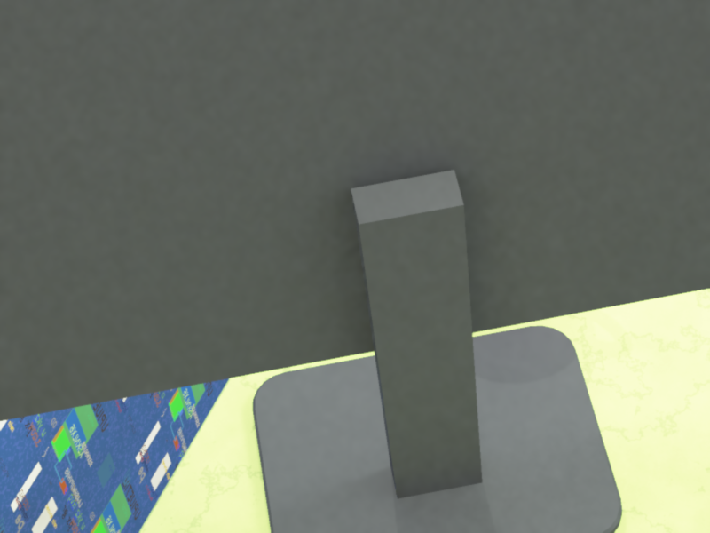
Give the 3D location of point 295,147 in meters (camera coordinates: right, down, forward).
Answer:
(-0.030, -0.060, 0.873)

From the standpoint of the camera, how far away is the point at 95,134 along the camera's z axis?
844 mm

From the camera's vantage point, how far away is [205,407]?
178.5 centimetres

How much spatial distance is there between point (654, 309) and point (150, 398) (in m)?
0.63

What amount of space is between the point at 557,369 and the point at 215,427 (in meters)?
0.23

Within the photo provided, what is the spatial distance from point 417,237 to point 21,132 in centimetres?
21.1

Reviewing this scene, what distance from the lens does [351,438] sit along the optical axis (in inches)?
44.36

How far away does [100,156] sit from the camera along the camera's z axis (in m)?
0.86

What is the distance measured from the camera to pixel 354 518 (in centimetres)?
108.9

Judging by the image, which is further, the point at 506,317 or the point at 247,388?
the point at 247,388

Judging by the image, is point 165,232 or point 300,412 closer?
point 165,232

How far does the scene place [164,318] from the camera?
37.84 inches

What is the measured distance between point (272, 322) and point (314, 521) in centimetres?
17.2

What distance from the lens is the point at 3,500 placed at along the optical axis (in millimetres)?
1440

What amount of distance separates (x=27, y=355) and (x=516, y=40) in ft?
1.09

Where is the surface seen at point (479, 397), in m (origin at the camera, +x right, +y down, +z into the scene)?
(0.082, 0.086, 1.138)

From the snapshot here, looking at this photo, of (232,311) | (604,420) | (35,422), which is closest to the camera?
(232,311)

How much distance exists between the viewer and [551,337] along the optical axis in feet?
3.81

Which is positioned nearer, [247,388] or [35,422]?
[247,388]

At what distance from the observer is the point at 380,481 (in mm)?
1104

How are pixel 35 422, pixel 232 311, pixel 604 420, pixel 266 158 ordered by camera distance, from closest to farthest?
pixel 266 158 < pixel 232 311 < pixel 604 420 < pixel 35 422

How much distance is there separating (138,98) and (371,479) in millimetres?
369

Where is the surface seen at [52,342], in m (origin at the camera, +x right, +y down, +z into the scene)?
(-0.168, 0.042, 0.962)
